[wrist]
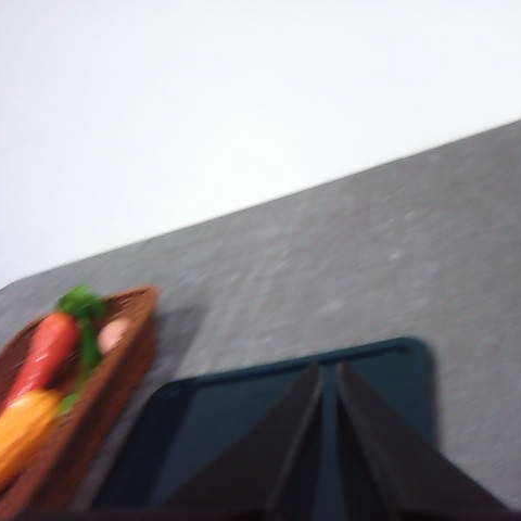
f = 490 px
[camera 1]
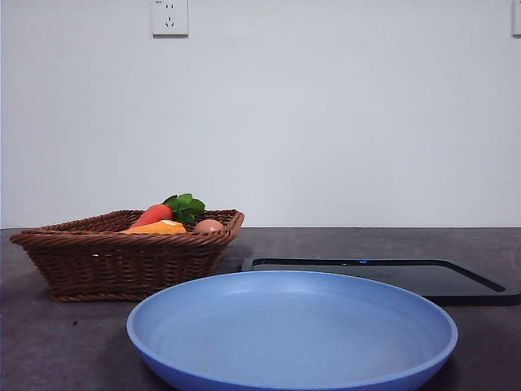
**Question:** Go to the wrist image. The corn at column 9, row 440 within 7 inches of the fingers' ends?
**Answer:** no

